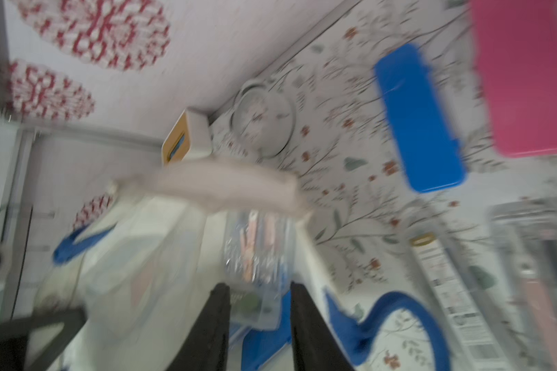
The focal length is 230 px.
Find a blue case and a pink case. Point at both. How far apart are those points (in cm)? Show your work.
Blue case: at (433, 164), depth: about 24.2 cm
Pink case: at (532, 94), depth: about 19.7 cm
Difference across the image: about 7.5 cm
Depth difference = 24.2 - 19.7 = 4.5 cm
Distance = sqrt(difference across the image^2 + depth difference^2) = sqrt(7.5^2 + 4.5^2) = 8.7 cm
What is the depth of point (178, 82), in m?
0.53
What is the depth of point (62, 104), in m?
0.55
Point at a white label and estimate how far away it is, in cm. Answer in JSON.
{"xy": [470, 328], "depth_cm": 20.6}
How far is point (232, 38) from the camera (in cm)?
43.9
